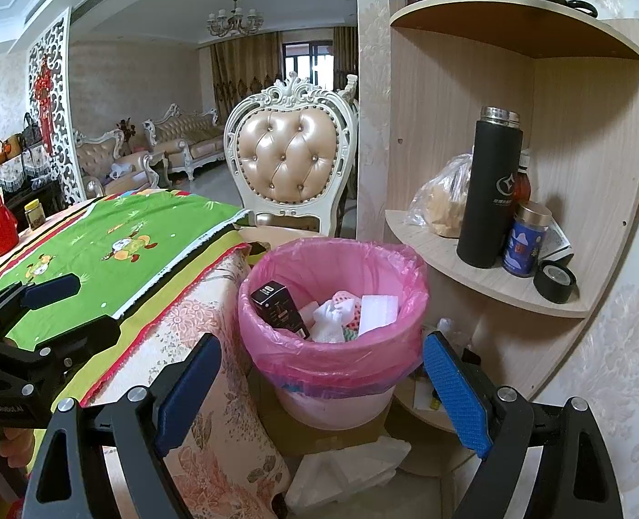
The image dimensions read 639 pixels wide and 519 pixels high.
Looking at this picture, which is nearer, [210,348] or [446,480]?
[210,348]

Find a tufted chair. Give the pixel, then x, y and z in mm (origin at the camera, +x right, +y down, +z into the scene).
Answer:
(289, 162), at (-113, -363, 1007)

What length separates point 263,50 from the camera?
4.175 m

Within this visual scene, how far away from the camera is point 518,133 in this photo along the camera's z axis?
24.3cm

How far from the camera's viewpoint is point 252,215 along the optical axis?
0.633 meters

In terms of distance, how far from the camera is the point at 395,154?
0.460 meters

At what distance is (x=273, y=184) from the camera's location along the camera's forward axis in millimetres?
1073

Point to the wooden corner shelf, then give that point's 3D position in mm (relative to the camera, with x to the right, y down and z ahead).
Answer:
[480,276], at (214, 22, 329)

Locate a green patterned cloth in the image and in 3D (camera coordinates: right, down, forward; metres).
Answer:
[138, 244], at (-0.372, -0.031, 0.493)

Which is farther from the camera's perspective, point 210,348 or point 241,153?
point 241,153

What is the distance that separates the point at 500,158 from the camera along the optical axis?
0.866 ft

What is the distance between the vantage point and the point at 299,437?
45.4 centimetres

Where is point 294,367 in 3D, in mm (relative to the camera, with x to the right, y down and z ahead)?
(-26, 114, 281)

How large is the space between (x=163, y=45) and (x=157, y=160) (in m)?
2.263

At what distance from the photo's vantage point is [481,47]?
1.029ft

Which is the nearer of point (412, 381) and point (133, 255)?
point (133, 255)

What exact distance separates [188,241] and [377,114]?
415mm

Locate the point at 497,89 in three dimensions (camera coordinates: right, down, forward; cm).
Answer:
(30.9, -29.8, 34.9)

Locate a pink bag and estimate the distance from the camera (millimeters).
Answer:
(321, 358), 260 millimeters

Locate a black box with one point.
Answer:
[277, 306]

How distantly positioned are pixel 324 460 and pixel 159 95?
16.489 feet

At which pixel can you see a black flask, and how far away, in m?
(490, 189), 0.290 m

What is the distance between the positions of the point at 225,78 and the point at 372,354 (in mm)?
5998
